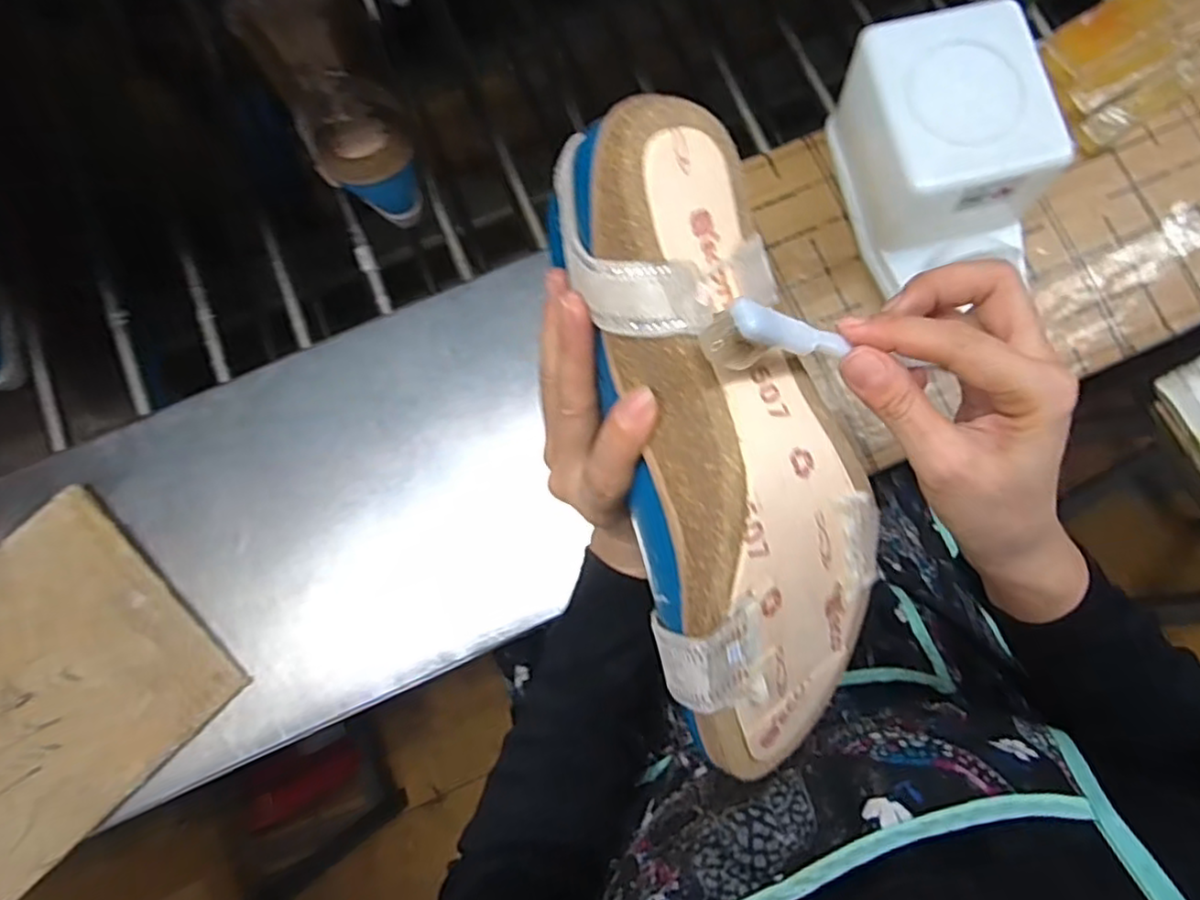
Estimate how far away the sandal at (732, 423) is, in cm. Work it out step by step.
Edges: (630, 96), (807, 737)
Physical size ≈ 25.2 cm
Size in pixels = √((807 − 630)² + (737 − 96)²) = 665 px
Focal length ≈ 680 px
Depth = focal length × physical size ÷ size in pixels = 680 × 25.2 ÷ 665 = 25.8 cm
